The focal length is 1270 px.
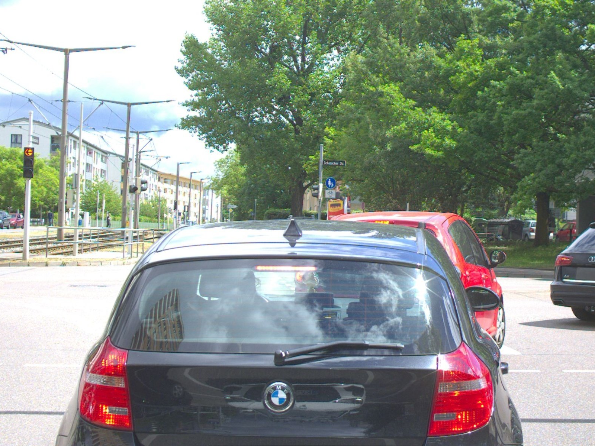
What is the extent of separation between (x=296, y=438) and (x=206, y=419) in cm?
30

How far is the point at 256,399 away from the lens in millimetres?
4119

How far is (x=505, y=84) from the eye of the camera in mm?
43304

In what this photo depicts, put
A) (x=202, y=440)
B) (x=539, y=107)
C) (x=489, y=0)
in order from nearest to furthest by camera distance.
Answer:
1. (x=202, y=440)
2. (x=539, y=107)
3. (x=489, y=0)

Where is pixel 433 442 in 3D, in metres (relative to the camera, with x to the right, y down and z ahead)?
(0.43, 0.69, 4.06)

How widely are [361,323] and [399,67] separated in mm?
47933

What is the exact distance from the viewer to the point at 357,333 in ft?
16.2

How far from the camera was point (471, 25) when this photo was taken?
5093 centimetres

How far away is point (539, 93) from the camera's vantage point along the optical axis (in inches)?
1783

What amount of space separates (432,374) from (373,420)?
0.80ft

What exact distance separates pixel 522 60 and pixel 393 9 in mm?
35072

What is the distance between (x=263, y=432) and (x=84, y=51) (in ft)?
199

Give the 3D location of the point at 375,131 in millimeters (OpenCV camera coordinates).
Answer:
(3182, -3729, 52135)

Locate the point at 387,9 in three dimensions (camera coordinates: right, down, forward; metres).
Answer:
(5.63, -13.30, 79.85)

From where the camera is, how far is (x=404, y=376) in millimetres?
4152

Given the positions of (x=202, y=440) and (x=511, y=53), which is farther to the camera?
(x=511, y=53)

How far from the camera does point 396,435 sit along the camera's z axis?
4208mm

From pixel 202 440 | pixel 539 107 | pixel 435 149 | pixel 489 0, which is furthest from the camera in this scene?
pixel 489 0

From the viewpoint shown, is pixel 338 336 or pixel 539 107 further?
pixel 539 107

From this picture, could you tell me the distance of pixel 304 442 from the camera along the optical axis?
161 inches

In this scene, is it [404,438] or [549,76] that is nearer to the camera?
[404,438]

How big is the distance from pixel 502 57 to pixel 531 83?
6.25 metres

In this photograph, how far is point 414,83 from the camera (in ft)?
181
